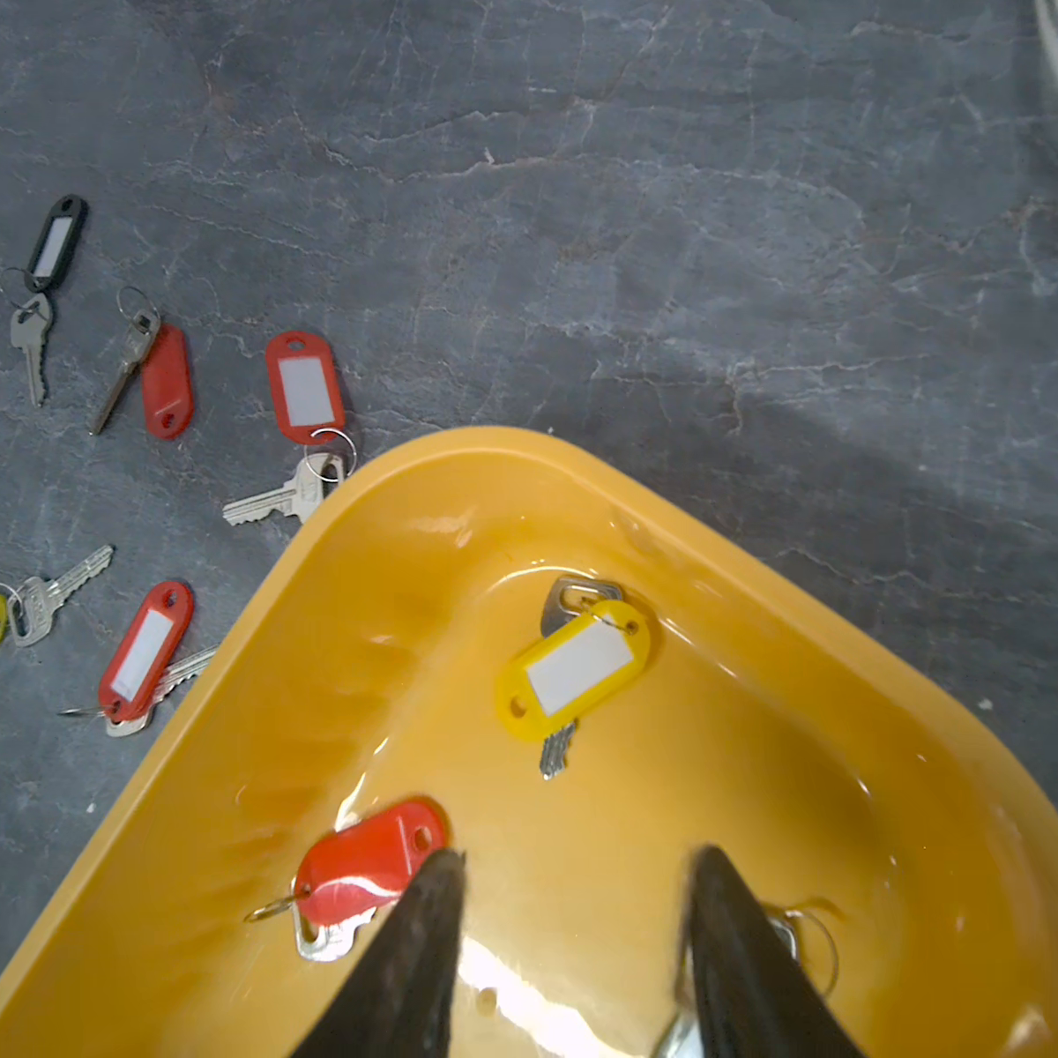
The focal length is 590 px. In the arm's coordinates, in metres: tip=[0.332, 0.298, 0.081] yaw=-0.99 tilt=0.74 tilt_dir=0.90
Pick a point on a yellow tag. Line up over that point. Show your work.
Yellow tag: pixel (573, 673)
Spot straight below the gripper: (648, 790)
Offset right in the picture ≈ -0.020 m
Offset up in the picture ≈ 0.028 m
Picture right, in the arm's axes = (cos(yaw), sin(yaw)) = (cos(-0.99), sin(-0.99)) = (0.549, -0.836)
Picture up, in the arm's axes = (-sin(yaw), cos(yaw)) = (0.836, 0.549)
Move = offset right × picture right + offset up × picture up = -0.020 × (0.549, -0.836) + 0.028 × (0.836, 0.549) = (0.012, 0.032) m
New position = tip + move = (0.332, 0.298) + (0.012, 0.032) = (0.344, 0.330) m
Distance to move = √(0.012² + 0.032²) = 0.034 m
Already lined up (within 0.02 m)? 0.034 ≥ 0.02, so no
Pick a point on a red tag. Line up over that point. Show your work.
Red tag: pixel (378, 864)
Spot straight below the gripper: (648, 790)
Offset right in the picture ≈ -0.078 m
Offset up in the picture ≈ -0.023 m
Picture right, in the arm's axes = (cos(yaw), sin(yaw)) = (cos(-0.99), sin(-0.99)) = (0.549, -0.836)
Picture up, in the arm's axes = (-sin(yaw), cos(yaw)) = (0.836, 0.549)
Move = offset right × picture right + offset up × picture up = -0.078 × (0.549, -0.836) + (-0.023) × (0.836, 0.549) = (-0.062, 0.053) m
New position = tip + move = (0.332, 0.298) + (-0.062, 0.053) = (0.270, 0.351) m
Distance to move = √((-0.062)² + 0.053²) = 0.082 m
Already lined up (within 0.02 m)? 0.082 ≥ 0.02, so no
